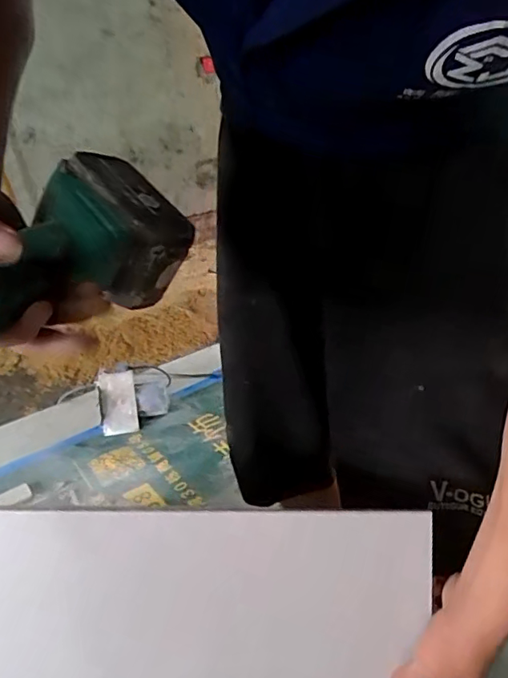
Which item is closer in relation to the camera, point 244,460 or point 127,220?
point 127,220

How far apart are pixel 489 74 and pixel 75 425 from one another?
1.617m

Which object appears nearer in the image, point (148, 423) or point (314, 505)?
point (314, 505)

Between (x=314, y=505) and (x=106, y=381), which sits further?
(x=106, y=381)

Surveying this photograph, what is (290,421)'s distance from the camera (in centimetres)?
52.2

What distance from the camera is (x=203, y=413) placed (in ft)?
4.796

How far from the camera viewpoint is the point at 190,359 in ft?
6.175

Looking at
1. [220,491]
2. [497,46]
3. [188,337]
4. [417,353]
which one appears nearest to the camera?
[497,46]

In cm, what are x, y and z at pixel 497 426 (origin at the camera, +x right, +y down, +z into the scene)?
(21.3, 7.7, 44.7)

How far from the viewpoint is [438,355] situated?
48.4cm

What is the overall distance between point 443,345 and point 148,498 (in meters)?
0.876

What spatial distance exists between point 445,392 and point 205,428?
3.249 ft

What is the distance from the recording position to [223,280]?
22.09 inches

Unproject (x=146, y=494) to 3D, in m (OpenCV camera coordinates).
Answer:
(-0.249, 0.360, 1.177)

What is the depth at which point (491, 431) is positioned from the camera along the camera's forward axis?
1.471 ft

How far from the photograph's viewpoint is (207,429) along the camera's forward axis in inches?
54.57

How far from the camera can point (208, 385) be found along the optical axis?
1594mm

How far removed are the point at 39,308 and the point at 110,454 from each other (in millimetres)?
1098

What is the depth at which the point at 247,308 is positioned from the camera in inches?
21.89

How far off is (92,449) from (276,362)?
975 mm

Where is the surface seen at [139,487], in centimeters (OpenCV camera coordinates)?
(-26.8, 34.9, 119.8)

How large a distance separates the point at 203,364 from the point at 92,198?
146.7 cm

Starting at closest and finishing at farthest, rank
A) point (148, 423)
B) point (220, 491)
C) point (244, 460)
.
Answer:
point (244, 460) → point (220, 491) → point (148, 423)
